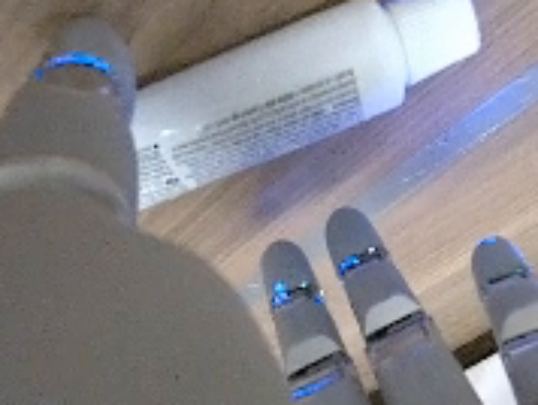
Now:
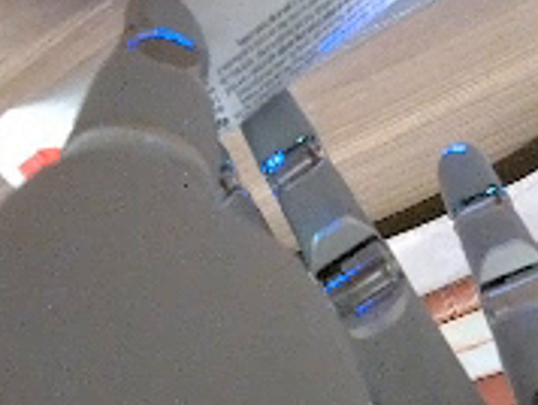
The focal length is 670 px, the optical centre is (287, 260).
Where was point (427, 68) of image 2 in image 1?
[516, 180]
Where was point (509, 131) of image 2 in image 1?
out of view
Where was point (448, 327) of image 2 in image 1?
out of view
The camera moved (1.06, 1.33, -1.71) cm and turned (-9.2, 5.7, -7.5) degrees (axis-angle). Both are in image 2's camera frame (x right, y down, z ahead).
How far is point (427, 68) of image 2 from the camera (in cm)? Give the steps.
Match in image 1: (516, 180)
Lens distortion: small, but non-square pixels can throw off triangulation
Depth: about 28.5 cm
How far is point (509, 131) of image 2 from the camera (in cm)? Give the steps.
Match in image 1: out of view, so can't triangulate
Depth: about 37.1 cm
